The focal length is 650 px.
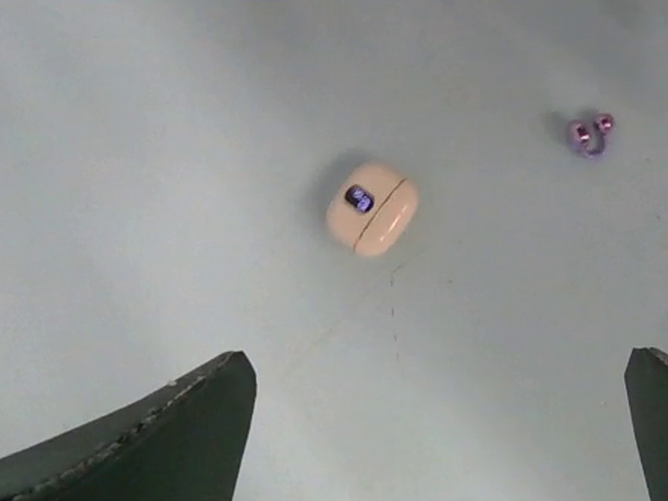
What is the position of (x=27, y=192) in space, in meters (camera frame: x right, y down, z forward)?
(-0.200, -0.038, 0.474)

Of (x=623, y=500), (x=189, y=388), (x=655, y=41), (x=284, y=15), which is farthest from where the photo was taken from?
(x=284, y=15)

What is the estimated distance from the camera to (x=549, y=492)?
0.352 m

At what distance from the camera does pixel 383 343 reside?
1.287 feet

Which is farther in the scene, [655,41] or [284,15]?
[284,15]

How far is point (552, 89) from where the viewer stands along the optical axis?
385mm

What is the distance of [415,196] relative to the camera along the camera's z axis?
0.384 metres

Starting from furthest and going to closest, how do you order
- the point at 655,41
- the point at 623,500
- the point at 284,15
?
the point at 284,15 > the point at 655,41 > the point at 623,500

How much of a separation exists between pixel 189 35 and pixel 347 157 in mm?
139

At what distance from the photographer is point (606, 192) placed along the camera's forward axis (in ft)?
1.205

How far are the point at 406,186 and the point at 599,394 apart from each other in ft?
0.543

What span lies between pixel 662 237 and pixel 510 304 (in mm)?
98

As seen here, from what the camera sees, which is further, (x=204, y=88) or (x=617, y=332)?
(x=204, y=88)

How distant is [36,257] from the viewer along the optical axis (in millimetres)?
465

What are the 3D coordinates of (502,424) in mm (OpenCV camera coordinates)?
(99, 102, 365)

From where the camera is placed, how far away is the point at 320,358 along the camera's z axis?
0.402 metres

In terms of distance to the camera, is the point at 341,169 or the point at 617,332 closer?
the point at 617,332

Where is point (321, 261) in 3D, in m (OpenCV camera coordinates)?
(-0.006, 0.007, 0.410)

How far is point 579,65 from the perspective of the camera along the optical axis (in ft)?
1.256

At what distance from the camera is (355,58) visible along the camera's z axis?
424 mm

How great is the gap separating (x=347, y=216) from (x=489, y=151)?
0.095 metres

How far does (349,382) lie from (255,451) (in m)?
0.072
